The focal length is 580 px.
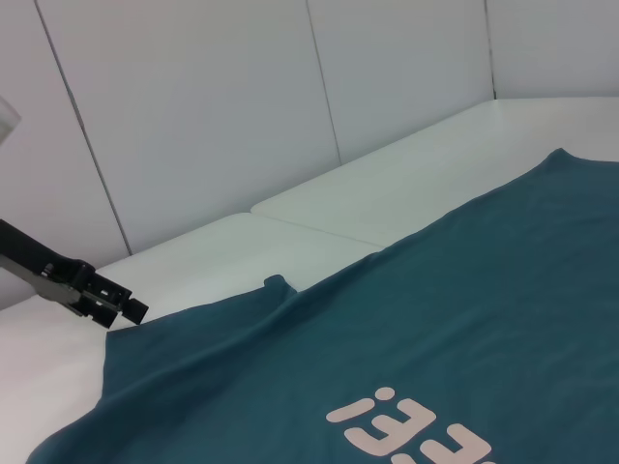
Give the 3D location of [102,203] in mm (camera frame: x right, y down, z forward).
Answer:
(-292, -42, 808)

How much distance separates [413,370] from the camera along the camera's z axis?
16.71 inches

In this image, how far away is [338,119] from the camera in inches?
39.14

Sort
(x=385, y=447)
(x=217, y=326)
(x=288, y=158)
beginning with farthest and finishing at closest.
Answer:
(x=288, y=158), (x=217, y=326), (x=385, y=447)

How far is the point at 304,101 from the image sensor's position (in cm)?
94.6

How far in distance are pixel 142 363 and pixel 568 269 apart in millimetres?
382

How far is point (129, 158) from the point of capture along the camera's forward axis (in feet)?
2.667

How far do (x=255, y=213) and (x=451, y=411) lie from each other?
0.553 metres

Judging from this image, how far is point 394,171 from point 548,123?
26.7cm

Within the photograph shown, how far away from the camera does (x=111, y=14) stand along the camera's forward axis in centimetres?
75.7

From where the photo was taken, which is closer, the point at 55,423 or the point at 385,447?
the point at 385,447

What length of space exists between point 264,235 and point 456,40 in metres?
0.582

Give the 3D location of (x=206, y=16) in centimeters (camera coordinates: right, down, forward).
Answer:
(-15.1, -30.3, 82.3)

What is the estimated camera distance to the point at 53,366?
22.16 inches

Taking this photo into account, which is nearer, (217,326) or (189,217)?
(217,326)

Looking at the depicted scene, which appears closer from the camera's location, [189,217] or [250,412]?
[250,412]

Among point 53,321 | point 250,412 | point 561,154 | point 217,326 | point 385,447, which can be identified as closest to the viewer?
point 385,447

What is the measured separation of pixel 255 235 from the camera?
30.92 inches

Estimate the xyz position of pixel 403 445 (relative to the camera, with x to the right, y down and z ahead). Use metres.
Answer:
(0.053, 0.127, 0.355)

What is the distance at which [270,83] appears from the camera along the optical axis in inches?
35.53

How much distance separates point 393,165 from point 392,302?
0.456m

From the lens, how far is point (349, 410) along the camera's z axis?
39.8 centimetres

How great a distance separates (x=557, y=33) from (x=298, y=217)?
1.894 feet
